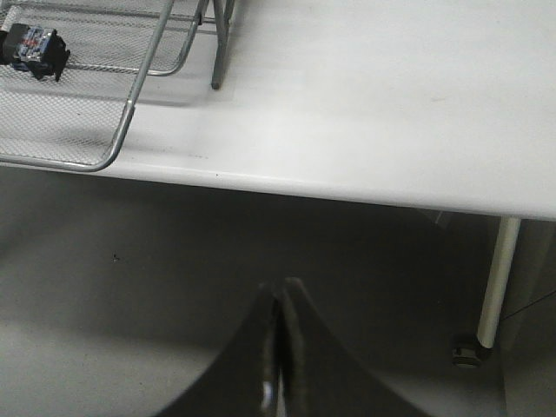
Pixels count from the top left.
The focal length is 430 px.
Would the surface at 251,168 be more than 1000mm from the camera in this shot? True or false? False.
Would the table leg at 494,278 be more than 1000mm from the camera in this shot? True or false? False.
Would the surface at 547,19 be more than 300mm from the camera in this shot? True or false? True.
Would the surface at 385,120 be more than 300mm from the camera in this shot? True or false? True.
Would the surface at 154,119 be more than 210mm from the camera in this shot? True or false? True.
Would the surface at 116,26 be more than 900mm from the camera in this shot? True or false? False.
